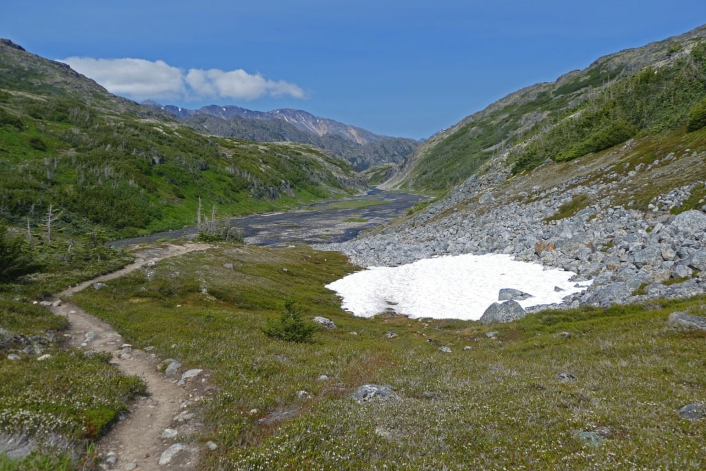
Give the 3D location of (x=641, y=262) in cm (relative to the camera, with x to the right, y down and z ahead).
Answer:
(2259, 211, 2753)

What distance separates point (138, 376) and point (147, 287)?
20.9 meters

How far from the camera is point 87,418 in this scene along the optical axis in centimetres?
888

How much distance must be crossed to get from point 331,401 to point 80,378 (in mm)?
7895

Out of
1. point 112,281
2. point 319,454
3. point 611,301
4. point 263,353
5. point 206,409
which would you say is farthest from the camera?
point 112,281

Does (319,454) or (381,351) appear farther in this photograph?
(381,351)

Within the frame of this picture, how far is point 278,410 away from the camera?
408 inches

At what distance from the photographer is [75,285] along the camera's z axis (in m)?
28.6

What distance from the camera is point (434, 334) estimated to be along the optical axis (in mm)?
26625

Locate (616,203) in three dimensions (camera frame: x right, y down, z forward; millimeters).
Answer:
(31555, -3888, 42188)

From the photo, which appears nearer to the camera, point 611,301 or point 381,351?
point 381,351

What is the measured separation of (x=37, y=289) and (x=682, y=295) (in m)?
41.3

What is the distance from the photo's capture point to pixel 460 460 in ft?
24.1

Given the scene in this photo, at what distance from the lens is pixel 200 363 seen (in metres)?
14.4

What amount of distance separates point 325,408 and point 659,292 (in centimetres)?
2342

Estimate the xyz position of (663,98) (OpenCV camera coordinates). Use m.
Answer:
(66.69, -29.31, 75.50)

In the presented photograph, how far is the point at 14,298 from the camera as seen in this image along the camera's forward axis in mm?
20797

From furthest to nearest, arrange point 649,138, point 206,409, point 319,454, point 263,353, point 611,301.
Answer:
point 649,138 > point 611,301 > point 263,353 > point 206,409 > point 319,454

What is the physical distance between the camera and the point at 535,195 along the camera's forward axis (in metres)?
63.0

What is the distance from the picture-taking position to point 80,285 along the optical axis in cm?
2902

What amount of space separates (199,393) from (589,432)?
11.1 metres

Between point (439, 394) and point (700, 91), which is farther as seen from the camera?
point (700, 91)

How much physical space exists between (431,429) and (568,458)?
2.90m
